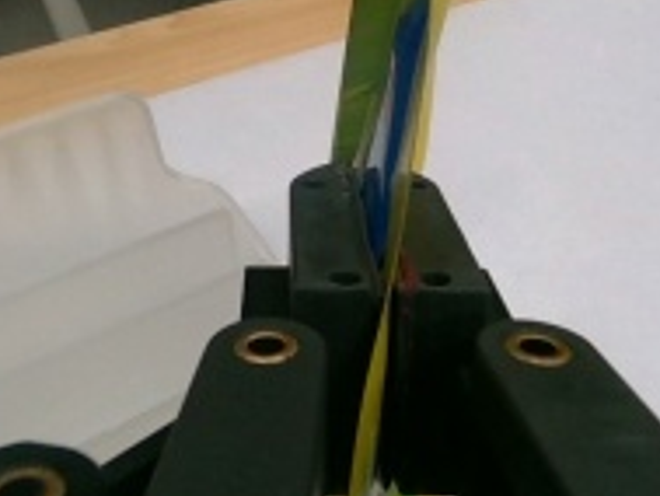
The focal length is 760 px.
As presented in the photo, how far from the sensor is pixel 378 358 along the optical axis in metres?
0.084

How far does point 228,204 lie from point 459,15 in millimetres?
244

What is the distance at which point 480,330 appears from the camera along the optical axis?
0.077 m

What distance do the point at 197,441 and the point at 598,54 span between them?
41.5 centimetres

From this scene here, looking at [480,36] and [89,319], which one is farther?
[480,36]

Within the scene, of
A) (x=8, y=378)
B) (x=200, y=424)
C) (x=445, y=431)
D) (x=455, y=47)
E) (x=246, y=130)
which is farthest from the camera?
(x=455, y=47)

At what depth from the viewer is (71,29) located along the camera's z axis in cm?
142.9

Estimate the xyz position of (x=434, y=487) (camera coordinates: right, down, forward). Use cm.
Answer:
(1.1, 2.6, 8.7)

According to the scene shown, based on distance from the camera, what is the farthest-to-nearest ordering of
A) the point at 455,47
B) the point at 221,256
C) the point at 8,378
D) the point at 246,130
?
the point at 455,47, the point at 246,130, the point at 221,256, the point at 8,378

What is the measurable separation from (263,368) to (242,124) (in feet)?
1.010

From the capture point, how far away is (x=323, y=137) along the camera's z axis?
0.363m

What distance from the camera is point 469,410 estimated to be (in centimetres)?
7.7

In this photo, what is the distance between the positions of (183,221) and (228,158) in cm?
9.4

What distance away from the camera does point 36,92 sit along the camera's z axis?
402 mm

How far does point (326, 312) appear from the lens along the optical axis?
82 mm

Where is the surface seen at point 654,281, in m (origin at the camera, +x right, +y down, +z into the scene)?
(0.133, 0.013, 0.321)

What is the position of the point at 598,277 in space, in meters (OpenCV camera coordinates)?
(0.110, 0.012, 0.321)

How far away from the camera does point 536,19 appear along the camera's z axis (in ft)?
1.452

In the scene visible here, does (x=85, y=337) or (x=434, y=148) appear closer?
(x=85, y=337)

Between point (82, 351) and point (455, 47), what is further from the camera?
point (455, 47)

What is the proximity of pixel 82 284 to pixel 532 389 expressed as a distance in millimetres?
182

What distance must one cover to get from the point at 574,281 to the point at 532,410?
0.873 ft

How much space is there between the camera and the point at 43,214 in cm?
24.5
